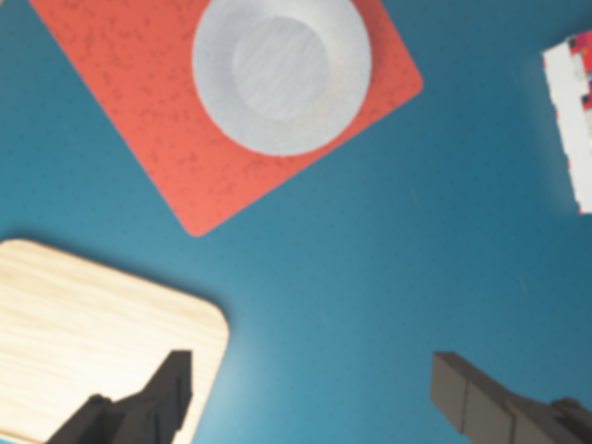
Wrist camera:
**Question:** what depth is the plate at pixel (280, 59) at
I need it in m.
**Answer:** about 0.368m

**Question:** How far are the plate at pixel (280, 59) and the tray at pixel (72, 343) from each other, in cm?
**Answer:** about 35.5cm

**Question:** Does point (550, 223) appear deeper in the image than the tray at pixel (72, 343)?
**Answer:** yes

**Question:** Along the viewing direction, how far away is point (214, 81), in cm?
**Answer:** about 35.2cm

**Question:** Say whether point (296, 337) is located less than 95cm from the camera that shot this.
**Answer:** yes

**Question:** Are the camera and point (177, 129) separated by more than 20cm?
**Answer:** yes

